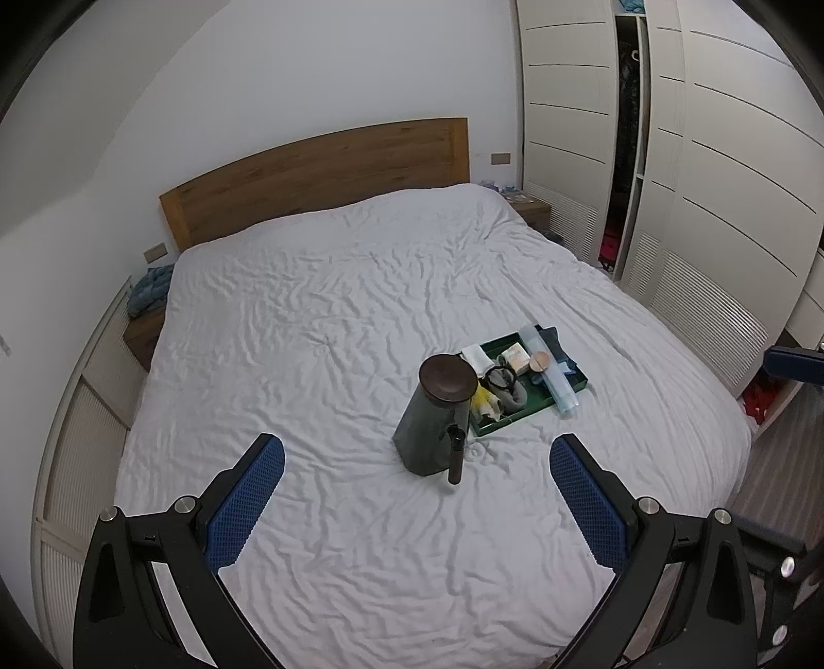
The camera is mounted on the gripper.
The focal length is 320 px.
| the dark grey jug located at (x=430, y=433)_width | 127 mm |
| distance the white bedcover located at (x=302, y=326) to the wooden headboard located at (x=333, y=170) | 1124 mm |
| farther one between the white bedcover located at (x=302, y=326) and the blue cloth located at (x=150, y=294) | the blue cloth |
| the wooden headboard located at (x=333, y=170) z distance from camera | 1601 mm |
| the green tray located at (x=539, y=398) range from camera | 818 mm |
